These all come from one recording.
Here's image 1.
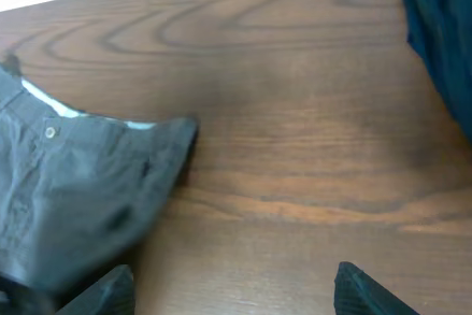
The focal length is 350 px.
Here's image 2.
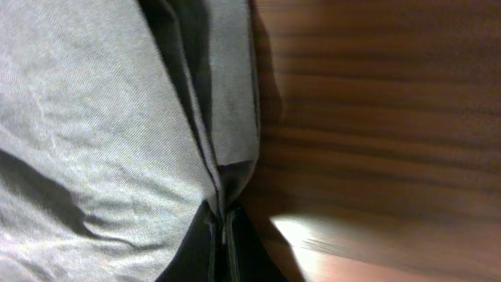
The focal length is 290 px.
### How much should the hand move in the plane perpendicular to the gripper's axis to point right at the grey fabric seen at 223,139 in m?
right 0.001; up 0.028

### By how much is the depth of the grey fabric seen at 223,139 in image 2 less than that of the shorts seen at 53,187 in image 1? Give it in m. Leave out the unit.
0.337

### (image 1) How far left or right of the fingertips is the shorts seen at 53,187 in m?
left 0.223

